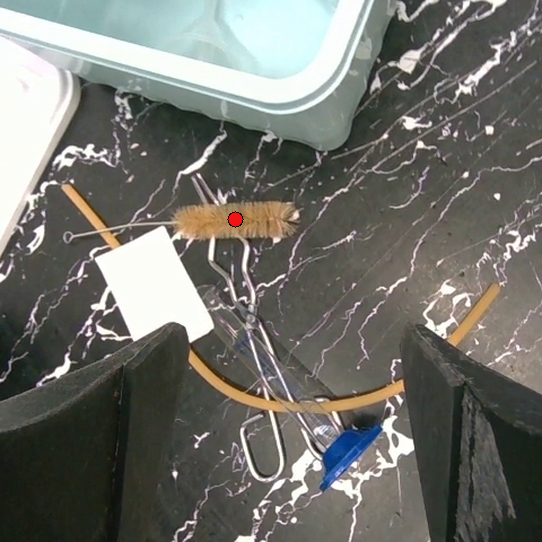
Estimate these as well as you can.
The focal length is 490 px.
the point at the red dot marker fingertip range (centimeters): 22.5
